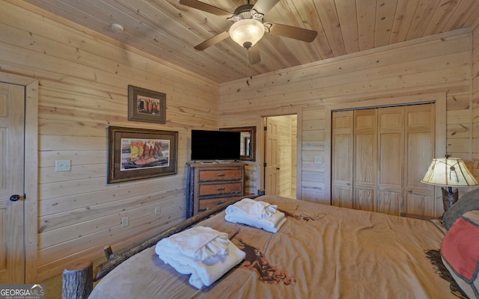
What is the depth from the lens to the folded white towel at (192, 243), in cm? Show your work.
Edge pixels: (158, 241), (226, 252)
True size across the line of sight ~ 36.8 cm
Size in the image = sqrt((226 - 158)**2 + (252 - 241)**2) = 69 px
Focal length ~ 190 px
Distance = focal length * true size / size in the image = 190 * 36.8 / 69 = 101.3 cm
